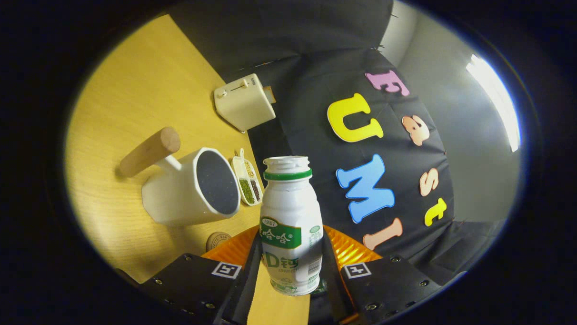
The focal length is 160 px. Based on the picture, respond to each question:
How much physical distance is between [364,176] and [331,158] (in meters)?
0.197

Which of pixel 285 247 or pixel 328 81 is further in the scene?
pixel 328 81

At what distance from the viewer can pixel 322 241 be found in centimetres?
11.4

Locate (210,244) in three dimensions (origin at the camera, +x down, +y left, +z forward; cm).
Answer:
(12.6, 10.8, 16.5)

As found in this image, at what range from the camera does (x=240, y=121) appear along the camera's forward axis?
509 millimetres

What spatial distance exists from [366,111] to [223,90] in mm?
721

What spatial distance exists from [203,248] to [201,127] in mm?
294

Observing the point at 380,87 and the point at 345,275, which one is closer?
the point at 345,275

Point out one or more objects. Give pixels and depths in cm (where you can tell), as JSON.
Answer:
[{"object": "white cup", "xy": [191, 188], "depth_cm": 9.8}, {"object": "small divided dish", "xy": [248, 181], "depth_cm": 43.9}, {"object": "table", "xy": [138, 98]}, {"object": "round coaster", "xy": [218, 238], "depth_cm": 18.6}, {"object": "bottle", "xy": [291, 226], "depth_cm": 10.0}, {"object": "cream box", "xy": [245, 103], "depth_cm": 43.4}]

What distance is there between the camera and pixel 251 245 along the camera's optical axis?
0.101 metres

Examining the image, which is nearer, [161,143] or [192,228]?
[161,143]

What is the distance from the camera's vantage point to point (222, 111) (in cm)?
42.9

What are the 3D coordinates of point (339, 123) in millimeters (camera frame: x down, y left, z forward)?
(-233, -264, 759)

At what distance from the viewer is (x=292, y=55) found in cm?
86.4

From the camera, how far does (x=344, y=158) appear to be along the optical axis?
2.389ft

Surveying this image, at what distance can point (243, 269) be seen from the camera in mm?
68

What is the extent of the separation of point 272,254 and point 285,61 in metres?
1.185

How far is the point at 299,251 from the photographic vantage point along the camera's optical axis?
10.0 centimetres
